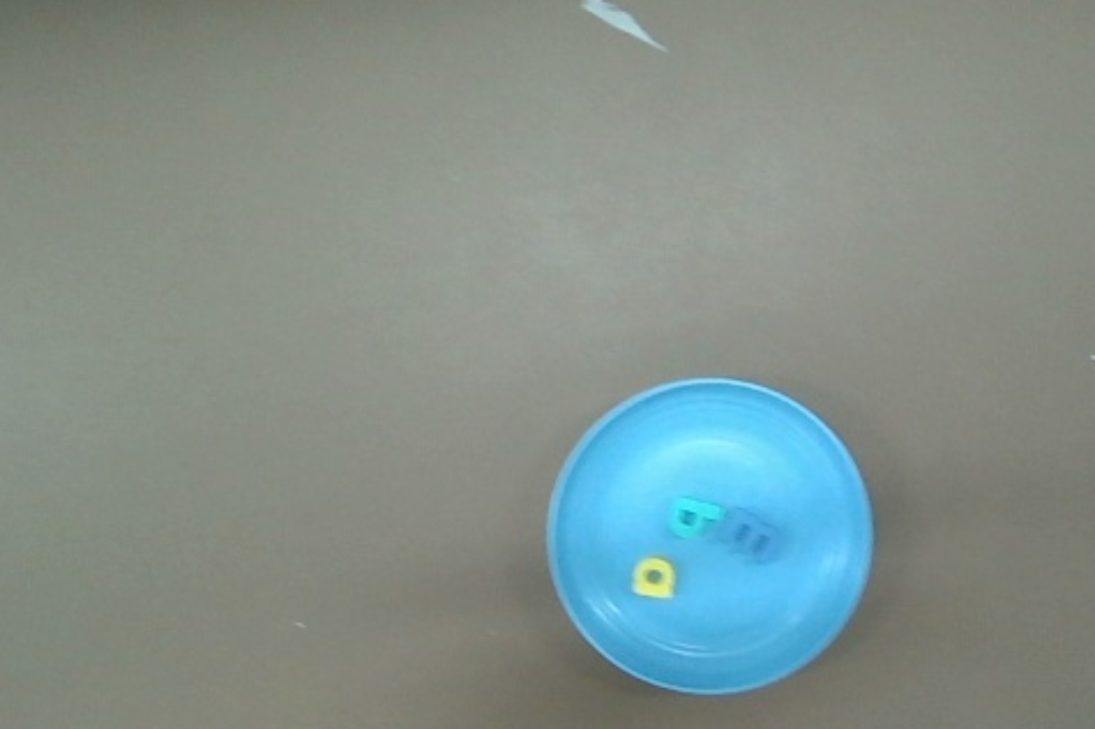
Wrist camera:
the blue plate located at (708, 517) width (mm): 197
